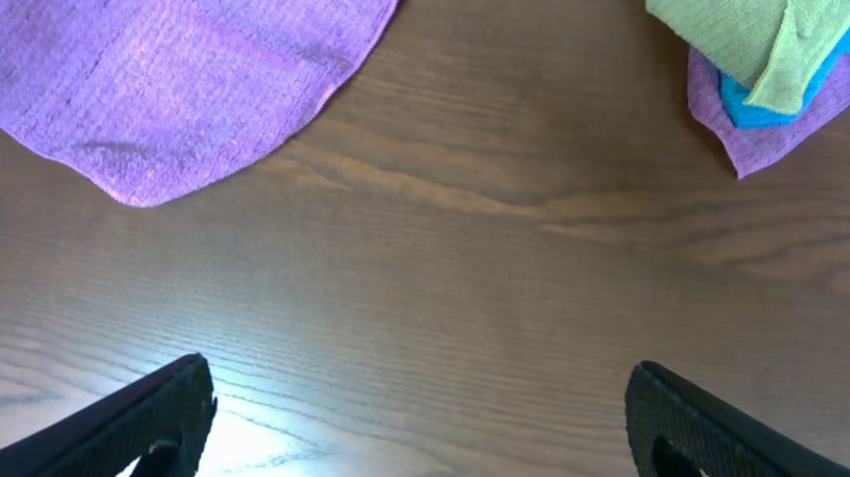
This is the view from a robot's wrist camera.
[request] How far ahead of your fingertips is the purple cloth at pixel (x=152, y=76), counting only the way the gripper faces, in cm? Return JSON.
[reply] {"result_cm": 27.7}
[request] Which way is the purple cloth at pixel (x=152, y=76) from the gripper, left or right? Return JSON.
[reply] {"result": "left"}
